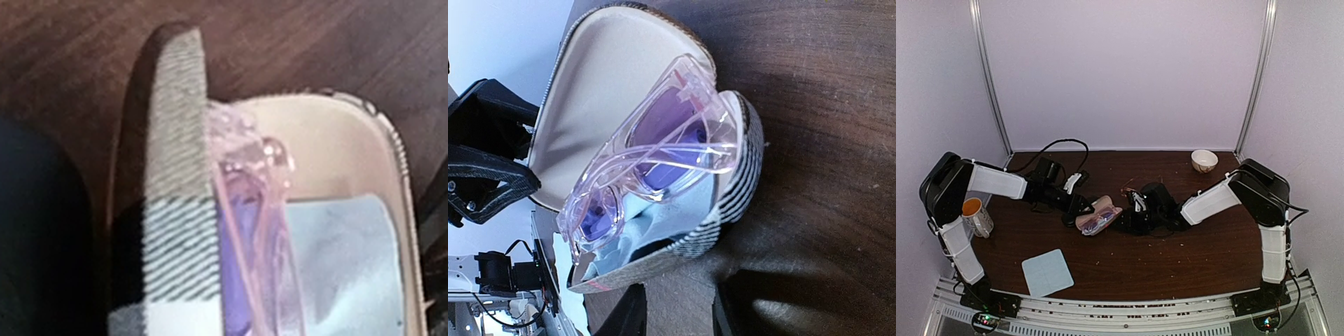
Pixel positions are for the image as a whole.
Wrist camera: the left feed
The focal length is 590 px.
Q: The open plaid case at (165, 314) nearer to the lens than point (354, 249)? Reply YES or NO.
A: YES
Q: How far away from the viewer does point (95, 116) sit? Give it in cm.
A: 16.1
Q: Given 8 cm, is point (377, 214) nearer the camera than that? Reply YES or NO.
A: NO
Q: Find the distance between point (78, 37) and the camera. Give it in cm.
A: 16.5
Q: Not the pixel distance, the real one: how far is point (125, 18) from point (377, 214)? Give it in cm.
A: 9.4
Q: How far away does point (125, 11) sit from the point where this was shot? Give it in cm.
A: 17.6
